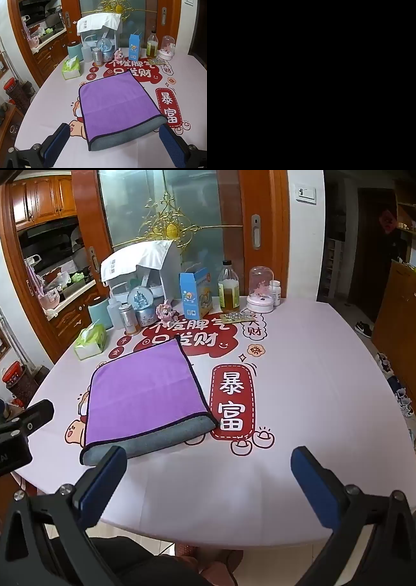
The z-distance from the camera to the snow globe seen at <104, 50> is 64.6cm.
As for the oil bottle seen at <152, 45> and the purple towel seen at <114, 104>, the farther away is the oil bottle.
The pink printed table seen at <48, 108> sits 45.3cm from the camera.
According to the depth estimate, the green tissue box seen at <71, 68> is 57.0cm from the camera.
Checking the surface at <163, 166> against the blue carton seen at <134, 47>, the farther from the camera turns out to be the blue carton seen at <134, 47>.
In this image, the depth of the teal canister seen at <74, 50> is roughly 67.1cm.
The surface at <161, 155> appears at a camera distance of 24.3cm.
